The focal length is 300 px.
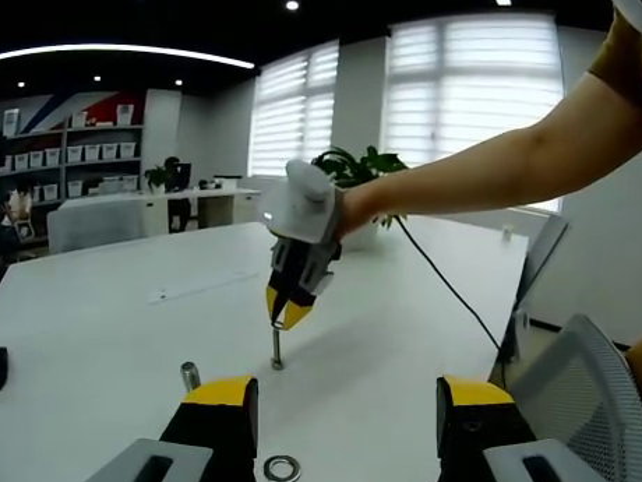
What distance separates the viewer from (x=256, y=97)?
13.232 feet

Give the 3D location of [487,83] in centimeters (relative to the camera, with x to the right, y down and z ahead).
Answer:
(137.2, -134.9, 193.7)

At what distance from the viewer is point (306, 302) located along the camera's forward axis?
1.112 feet

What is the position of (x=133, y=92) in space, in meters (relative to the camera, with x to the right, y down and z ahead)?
(-2.906, -2.288, 3.456)

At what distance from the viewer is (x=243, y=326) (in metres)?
0.491

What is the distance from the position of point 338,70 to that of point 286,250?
10.629 ft

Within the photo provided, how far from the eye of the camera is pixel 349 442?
0.259m

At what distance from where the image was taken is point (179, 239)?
3.564 feet

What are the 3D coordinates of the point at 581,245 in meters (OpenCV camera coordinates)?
(1.874, 0.006, 1.524)

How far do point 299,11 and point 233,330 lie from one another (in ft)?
11.968

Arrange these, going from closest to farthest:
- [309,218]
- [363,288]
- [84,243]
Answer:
[309,218]
[363,288]
[84,243]

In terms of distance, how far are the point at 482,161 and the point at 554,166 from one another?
0.081 meters

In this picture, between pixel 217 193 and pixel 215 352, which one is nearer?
pixel 215 352

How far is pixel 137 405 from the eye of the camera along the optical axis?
0.263m

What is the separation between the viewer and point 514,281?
80.9 centimetres

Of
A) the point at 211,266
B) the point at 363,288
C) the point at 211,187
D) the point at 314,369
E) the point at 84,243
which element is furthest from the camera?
the point at 211,187

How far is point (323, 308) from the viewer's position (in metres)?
0.587

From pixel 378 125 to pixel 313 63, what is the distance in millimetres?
1438

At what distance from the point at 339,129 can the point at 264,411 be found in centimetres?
307.9

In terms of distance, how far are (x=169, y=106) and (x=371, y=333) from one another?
193.91 inches

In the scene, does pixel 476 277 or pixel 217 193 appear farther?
pixel 217 193

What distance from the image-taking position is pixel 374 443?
25.6cm

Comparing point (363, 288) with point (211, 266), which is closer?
point (363, 288)
